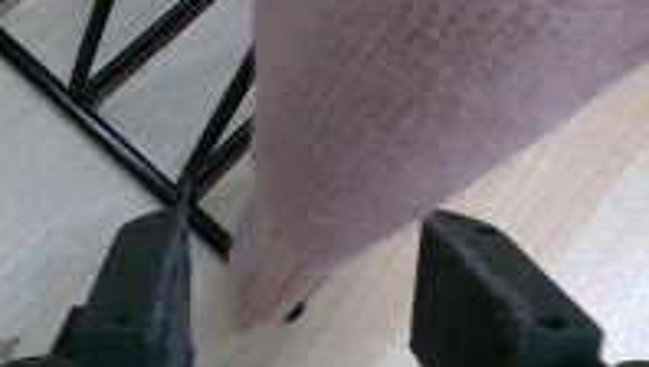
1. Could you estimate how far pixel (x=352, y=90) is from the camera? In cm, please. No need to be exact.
About 8 cm from the camera.
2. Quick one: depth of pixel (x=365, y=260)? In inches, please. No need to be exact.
Around 6 in.
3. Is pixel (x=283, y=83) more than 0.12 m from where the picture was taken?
no
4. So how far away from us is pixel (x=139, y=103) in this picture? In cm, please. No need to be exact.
16 cm, roughly.
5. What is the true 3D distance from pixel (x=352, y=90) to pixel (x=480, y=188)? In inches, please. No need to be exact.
About 4 in apart.
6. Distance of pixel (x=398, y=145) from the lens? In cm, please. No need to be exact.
Roughly 8 cm.
